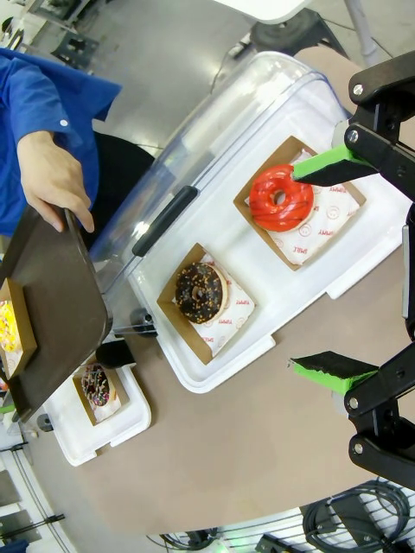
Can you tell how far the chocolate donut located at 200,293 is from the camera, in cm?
about 47.6 centimetres

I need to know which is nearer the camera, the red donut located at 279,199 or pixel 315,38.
the red donut located at 279,199

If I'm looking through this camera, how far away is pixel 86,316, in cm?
about 35.5 centimetres

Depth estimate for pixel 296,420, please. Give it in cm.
about 41.2 centimetres

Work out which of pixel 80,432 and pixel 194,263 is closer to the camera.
pixel 194,263

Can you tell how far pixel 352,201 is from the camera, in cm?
about 37.7 centimetres

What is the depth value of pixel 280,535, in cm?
about 54.5 centimetres

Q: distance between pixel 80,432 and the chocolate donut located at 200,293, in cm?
about 56.3 centimetres

